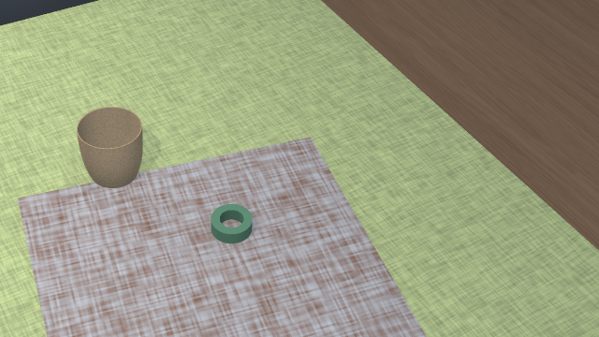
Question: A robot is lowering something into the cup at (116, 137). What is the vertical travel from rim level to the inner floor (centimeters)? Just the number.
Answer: 7.9

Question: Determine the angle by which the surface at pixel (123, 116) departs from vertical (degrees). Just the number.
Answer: 1

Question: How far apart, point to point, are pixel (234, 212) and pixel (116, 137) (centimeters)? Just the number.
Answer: 21.4

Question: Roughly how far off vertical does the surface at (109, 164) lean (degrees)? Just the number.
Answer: 3

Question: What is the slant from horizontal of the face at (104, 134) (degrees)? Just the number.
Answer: 83

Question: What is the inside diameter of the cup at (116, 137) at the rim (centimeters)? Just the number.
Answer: 8.4

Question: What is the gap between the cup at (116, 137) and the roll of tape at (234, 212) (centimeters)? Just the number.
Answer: 13.0

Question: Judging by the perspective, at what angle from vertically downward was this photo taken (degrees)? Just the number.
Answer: 46

